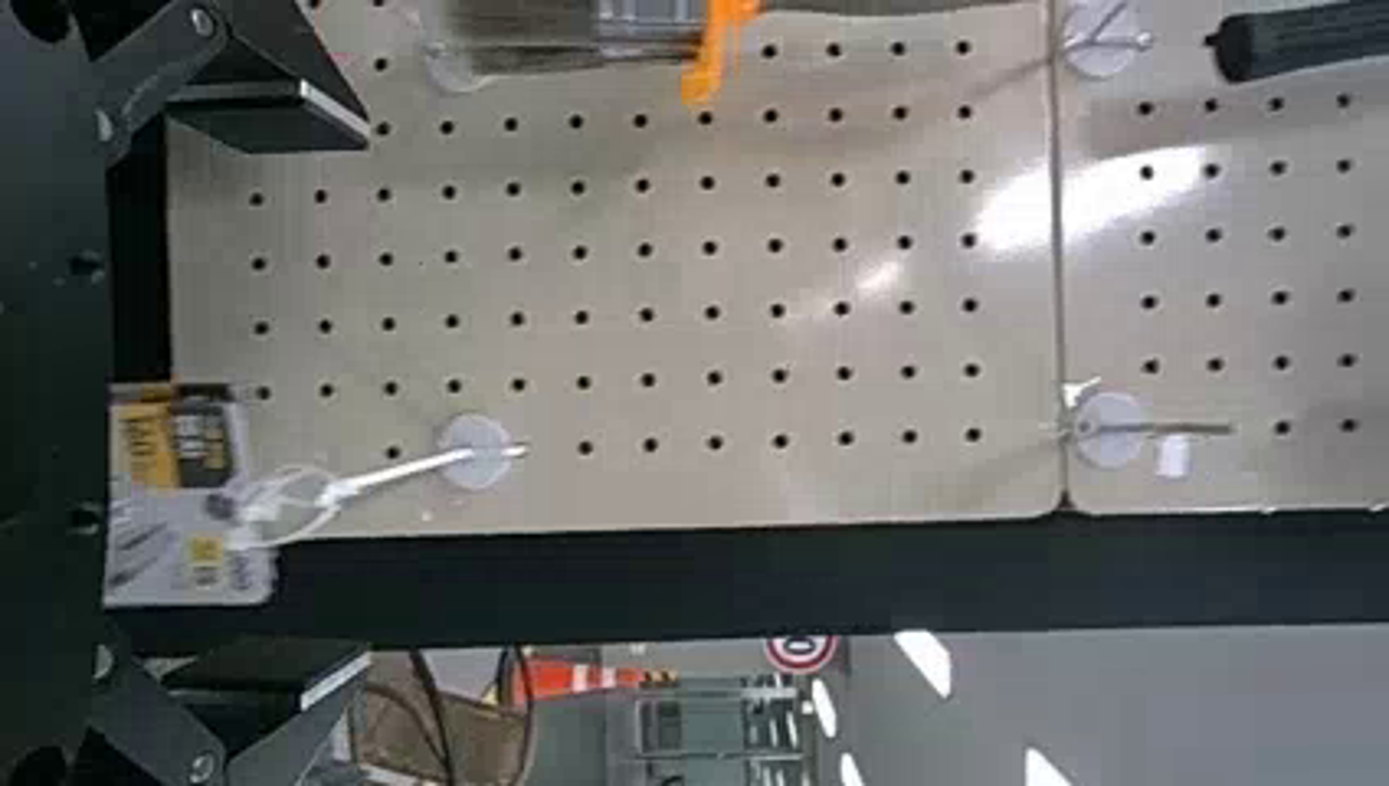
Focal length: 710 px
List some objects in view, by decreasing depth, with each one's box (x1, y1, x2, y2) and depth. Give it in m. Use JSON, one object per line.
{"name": "round white hook", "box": [439, 413, 514, 491], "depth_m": 0.315}
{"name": "yellow and white package", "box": [105, 386, 275, 606], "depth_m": 0.228}

